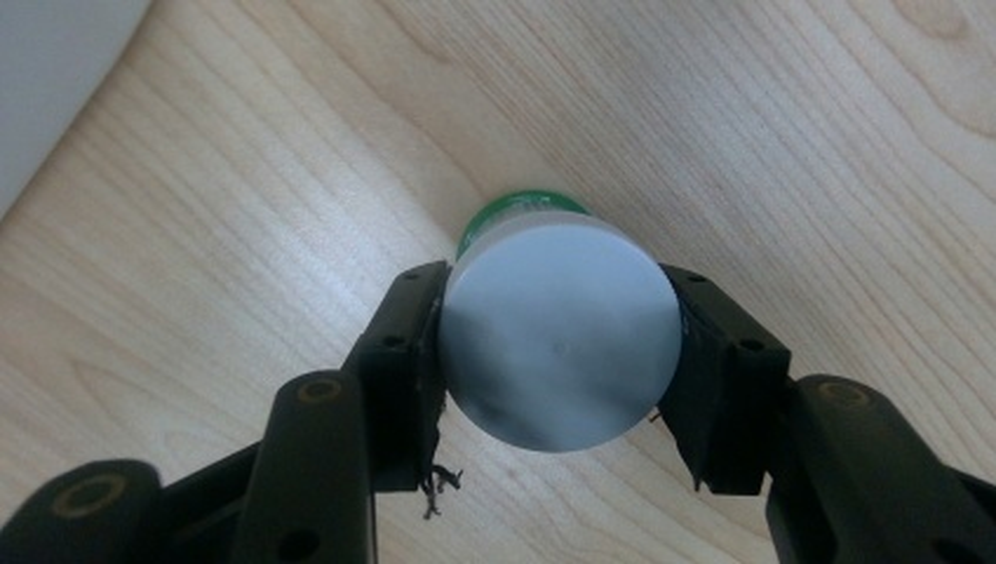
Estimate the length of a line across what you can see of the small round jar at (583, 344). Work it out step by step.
Actual size ≈ 3.9 cm
Edges: (450, 278), (669, 387)
Size in pixels = sqrt((669 - 450)^2 + (387 - 278)^2) = 245 px
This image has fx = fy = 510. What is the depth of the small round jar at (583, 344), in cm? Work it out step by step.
Distance from the camera = focal length * actual size / size in pixels = 510 * 3.9 / 245 = 8.1 cm
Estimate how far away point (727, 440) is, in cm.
7.4
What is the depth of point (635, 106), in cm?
12.8
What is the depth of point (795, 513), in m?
0.066
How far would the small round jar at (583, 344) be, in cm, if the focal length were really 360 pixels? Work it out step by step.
Distance from the camera = focal length * actual size / size in pixels = 360 * 3.9 / 245 = 5.7 cm
